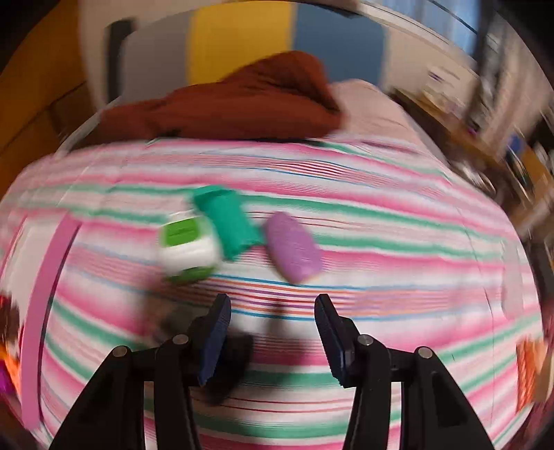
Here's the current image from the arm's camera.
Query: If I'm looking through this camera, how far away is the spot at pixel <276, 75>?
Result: 33.7 cm.
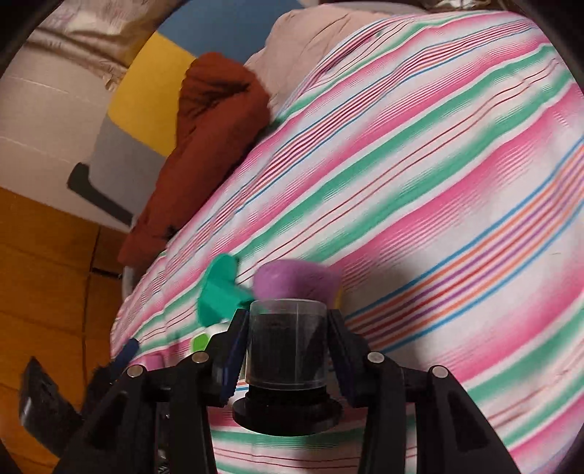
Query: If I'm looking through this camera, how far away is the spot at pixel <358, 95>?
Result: 17.4 cm.
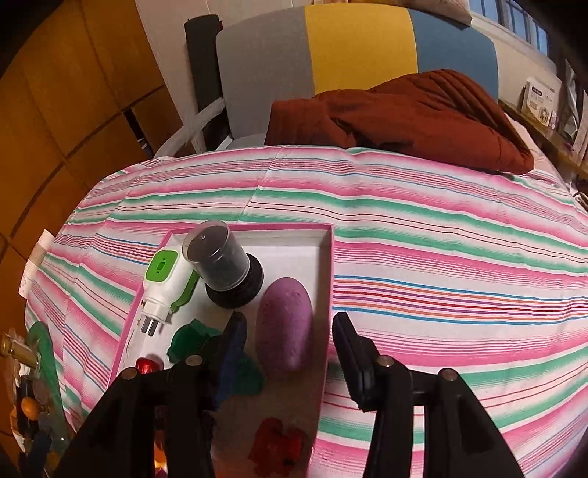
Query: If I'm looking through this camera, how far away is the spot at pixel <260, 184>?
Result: 29.3 cm.
